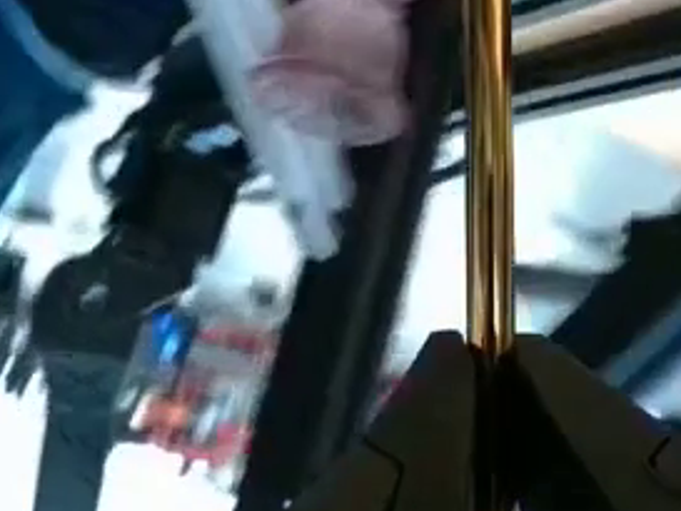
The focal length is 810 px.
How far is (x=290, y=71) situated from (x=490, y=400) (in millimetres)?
122

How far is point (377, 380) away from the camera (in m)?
0.262

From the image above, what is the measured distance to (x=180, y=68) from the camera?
1.501 ft

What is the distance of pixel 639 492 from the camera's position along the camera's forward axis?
0.209ft

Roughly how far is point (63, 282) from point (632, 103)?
325 millimetres

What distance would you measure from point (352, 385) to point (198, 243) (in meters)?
0.257

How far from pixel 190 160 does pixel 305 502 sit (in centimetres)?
44.3

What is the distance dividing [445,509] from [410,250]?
0.686ft

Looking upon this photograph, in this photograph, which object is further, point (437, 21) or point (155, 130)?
point (155, 130)

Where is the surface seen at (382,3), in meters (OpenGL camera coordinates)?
(0.011, 0.062, -0.199)

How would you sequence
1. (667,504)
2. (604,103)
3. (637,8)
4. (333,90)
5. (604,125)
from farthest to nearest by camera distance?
(604,125), (604,103), (637,8), (333,90), (667,504)

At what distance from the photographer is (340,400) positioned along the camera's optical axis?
255mm

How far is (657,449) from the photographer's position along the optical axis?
7.0 centimetres

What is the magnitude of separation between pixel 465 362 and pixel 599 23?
0.232 metres

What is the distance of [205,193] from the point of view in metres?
0.497

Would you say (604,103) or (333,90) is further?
(604,103)

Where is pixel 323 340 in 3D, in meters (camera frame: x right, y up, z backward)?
(-0.005, -0.027, -0.261)

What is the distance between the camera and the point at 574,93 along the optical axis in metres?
0.315

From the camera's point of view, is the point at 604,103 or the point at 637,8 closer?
the point at 637,8

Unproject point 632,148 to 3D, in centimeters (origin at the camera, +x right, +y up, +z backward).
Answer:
(13.6, 5.0, -36.6)

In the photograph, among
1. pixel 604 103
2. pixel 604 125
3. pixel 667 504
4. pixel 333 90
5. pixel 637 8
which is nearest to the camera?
pixel 667 504

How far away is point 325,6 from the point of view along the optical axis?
0.198 m

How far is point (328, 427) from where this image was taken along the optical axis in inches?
9.91
